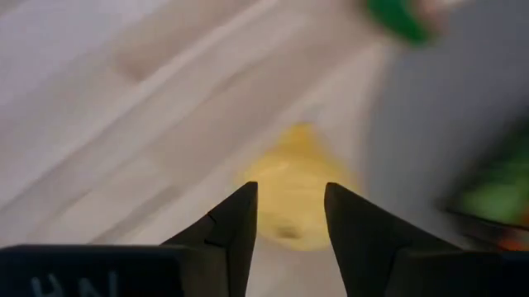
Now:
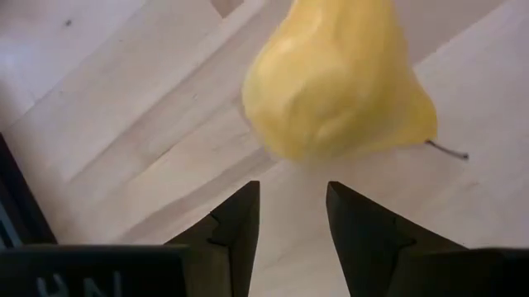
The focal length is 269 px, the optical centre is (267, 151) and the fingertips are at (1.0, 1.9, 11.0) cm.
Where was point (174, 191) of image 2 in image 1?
[89, 231]
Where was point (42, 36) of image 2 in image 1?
out of view
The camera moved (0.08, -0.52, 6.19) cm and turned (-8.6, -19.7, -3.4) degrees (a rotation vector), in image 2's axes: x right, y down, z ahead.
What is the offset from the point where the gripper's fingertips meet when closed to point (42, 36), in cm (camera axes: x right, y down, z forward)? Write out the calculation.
Same point in image 1: out of view, so can't triangulate
Estimated depth ≈ 19.9 cm
Right of the camera ≈ -16.9 cm
Down from the camera ≈ -8.7 cm
Offset = (right, down, depth) − fingertips = (-16.9, -8.7, 19.9) − (1.0, 1.9, 11.0) = (-17.9, -10.6, 8.9) cm
Between the fingers? no
